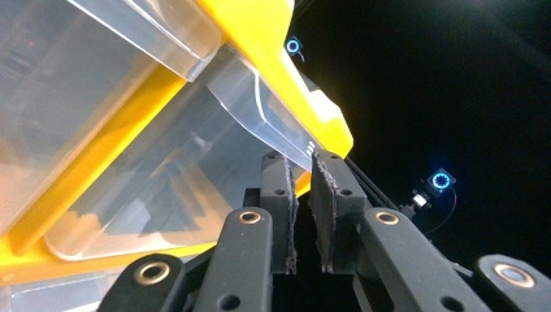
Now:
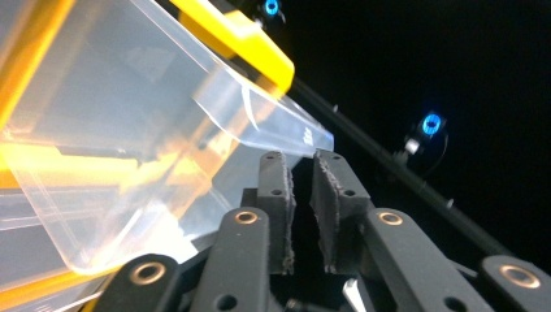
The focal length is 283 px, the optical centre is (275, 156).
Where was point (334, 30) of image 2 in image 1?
[351, 77]
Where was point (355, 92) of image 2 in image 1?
[366, 140]
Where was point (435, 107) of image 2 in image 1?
[446, 166]
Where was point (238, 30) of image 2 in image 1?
[324, 112]
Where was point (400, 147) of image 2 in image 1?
[407, 200]
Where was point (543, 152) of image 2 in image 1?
out of view
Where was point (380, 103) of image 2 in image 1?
[390, 153]
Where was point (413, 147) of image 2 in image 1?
[421, 200]
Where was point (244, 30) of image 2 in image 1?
[330, 112]
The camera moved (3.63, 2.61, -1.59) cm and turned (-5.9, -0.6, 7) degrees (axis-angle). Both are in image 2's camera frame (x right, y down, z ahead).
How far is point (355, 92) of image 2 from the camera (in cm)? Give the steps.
Same point in image 1: (366, 140)
Lens distortion: small
Without the rotation = (366, 140) rotated by (5.9, 0.6, -7) degrees = (366, 99)
Disparity in x = 366 - 355 = 11 px
Pixels from centre = 366 - 275 = 91 px
Depth = (focal length * move right - pixels from centre * move ahead) / disparity = (283 * 3.63 - 91 * (-1.59)) / 11 = (1027.29 - (-144.69)) / 11 = 1171.98 / 11 = 106.5 cm
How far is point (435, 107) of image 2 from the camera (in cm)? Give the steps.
Same point in image 1: (446, 166)
Lens distortion: small
Without the rotation = (446, 166) rotated by (5.9, 0.6, -7) degrees = (449, 115)
Disparity in x = 449 - 435 = 14 px
Pixels from centre = 449 - 275 = 174 px
Depth = (focal length * move right - pixels from centre * move ahead) / disparity = (283 * 3.63 - 174 * (-1.59)) / 14 = (1027.29 - (-276.66)) / 14 = 1303.95 / 14 = 93.1 cm
